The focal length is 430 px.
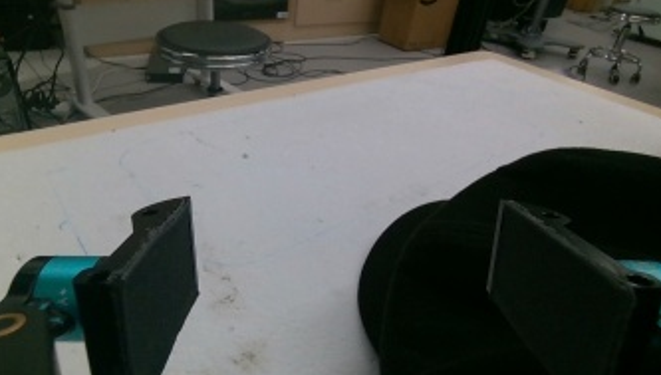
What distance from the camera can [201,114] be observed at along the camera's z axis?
42.2 cm

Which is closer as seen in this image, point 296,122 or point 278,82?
point 296,122

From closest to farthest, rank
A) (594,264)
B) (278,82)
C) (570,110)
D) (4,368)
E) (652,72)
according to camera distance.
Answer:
(4,368) → (594,264) → (570,110) → (278,82) → (652,72)

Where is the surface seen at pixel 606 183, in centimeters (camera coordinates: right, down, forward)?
(11.7, -0.1, 19.1)

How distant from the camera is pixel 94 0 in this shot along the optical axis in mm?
1611

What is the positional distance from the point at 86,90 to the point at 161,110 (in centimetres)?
142.2

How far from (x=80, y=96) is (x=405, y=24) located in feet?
7.169

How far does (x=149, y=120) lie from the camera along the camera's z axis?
1.305 feet

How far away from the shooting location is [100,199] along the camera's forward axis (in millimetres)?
291

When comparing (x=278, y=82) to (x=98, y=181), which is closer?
(x=98, y=181)

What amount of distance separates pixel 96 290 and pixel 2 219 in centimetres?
26.4

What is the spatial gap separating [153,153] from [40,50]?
227.8 centimetres

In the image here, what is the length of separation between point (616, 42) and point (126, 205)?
398.2cm

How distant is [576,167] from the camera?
0.200m

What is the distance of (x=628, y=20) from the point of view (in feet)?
10.928

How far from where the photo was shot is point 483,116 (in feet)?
1.659

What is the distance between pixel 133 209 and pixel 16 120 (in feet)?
4.475

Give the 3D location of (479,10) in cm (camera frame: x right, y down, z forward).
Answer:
(47.4, -56.5, 143.1)

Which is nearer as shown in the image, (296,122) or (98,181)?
(98,181)

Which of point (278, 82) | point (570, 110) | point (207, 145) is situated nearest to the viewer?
point (207, 145)

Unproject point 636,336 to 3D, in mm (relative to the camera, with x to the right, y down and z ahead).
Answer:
(46, 22, 67)

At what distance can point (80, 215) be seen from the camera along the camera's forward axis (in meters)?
0.274

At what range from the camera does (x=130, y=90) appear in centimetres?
192.6
